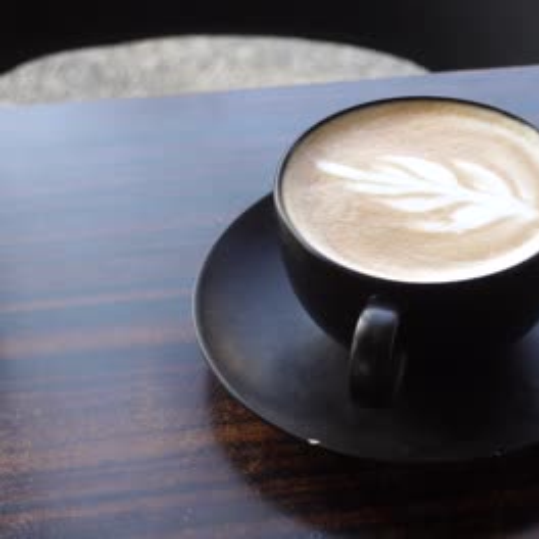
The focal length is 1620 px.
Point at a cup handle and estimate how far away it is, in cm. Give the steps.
Position in the image: (376, 356)
Edges: (372, 407), (378, 299)
Span in the image = sqrt((378 - 372)^2 + (407 - 299)^2) = 108 px
Real span ≈ 3.3 cm
Distance from the camera = focal length * real span / span in the image = 1620 * 3.3 / 108 = 49.5 cm
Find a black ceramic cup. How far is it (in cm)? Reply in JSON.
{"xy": [417, 305], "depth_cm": 50.0}
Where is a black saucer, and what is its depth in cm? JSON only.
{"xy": [435, 388], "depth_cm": 53.3}
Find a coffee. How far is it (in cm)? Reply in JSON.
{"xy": [427, 190], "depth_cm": 55.0}
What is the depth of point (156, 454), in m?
0.522
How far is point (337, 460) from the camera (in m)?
0.521
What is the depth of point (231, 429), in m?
0.531
